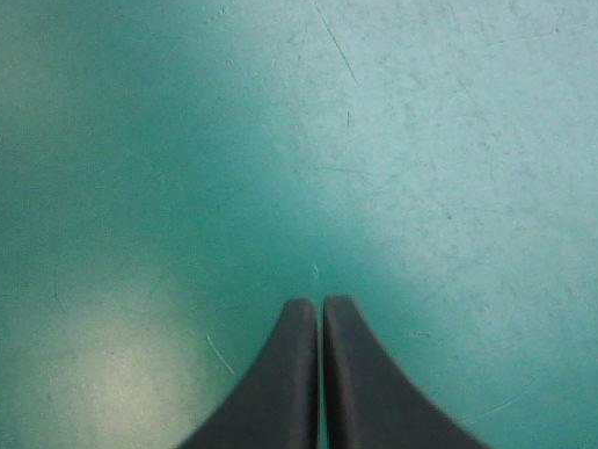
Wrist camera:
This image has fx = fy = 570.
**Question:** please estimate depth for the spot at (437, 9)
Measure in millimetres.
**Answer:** approximately 241 mm

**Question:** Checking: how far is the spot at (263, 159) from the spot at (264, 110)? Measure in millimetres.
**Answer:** approximately 21 mm

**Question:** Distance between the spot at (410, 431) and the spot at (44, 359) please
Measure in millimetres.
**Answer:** approximately 217 mm

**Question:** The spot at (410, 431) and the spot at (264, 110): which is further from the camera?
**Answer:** the spot at (264, 110)

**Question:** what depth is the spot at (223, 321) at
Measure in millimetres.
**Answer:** approximately 245 mm

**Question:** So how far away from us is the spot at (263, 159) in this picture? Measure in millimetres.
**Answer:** approximately 246 mm

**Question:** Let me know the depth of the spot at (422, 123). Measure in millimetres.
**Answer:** approximately 241 mm

